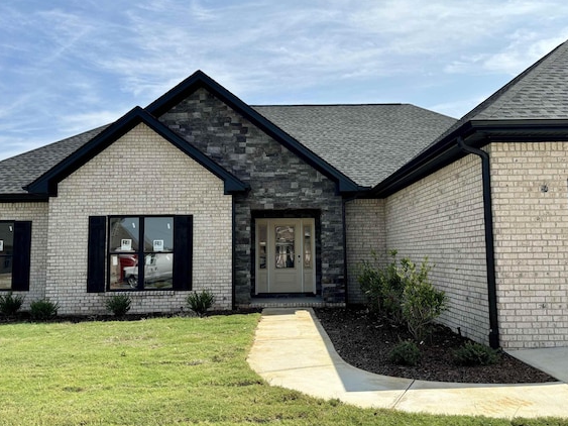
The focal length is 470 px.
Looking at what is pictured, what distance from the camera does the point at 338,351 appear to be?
7.32m

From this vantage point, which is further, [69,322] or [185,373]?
[69,322]

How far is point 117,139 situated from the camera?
1207cm

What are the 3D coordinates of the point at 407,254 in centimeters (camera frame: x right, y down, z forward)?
(307, 104, 1159)

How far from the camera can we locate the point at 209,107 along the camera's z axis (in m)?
13.1

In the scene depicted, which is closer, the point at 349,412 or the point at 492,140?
the point at 349,412

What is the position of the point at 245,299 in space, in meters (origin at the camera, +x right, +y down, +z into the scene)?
(-1.00, 2.25, 12.28)

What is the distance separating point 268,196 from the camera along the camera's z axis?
12.7 m

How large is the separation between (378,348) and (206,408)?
359 centimetres

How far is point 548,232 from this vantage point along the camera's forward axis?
6.93 m

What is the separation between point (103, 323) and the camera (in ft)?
33.8

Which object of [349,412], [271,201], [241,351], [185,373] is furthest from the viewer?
[271,201]

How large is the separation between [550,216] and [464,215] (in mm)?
1319

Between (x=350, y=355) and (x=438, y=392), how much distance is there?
2.13 m

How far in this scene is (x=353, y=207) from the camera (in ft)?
45.0

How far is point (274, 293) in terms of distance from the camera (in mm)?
14890

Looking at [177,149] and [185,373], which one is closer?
[185,373]

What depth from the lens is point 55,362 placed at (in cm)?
668

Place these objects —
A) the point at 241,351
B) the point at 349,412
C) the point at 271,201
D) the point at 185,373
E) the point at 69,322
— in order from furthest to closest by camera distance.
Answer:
the point at 271,201, the point at 69,322, the point at 241,351, the point at 185,373, the point at 349,412

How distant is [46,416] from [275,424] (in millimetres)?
2168

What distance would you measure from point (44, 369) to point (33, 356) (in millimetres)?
971

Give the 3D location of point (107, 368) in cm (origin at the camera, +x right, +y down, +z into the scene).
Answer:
(-232, 205, 624)

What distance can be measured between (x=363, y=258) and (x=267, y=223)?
10.9 ft
